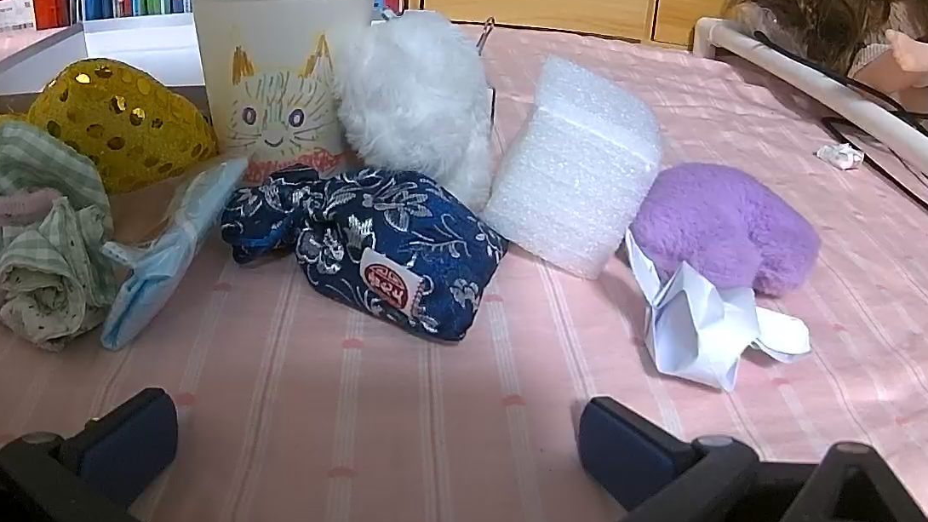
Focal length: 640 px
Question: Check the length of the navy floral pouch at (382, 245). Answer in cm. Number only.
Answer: 8.0

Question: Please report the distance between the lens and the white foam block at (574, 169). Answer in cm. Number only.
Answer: 19.8

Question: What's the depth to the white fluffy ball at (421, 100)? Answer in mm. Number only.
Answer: 203

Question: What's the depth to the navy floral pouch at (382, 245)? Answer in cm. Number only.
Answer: 18.2

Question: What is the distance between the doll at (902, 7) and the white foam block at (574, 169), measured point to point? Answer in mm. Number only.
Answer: 388

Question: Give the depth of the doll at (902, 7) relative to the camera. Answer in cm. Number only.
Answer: 33.2

